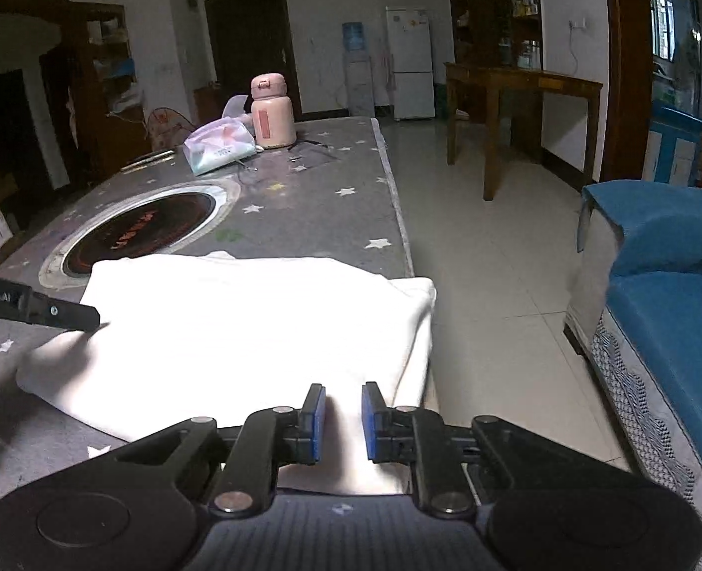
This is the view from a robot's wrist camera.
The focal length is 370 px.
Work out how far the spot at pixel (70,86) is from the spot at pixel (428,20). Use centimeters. Approximately 396 cm.
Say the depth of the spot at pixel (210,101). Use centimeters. The spot at pixel (210,101) sits about 376 cm away.
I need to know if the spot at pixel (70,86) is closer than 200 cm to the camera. no
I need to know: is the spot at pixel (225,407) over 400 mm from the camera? no
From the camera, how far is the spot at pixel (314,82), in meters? I'd say 4.21 m.
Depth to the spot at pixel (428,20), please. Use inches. About 135 in from the camera.
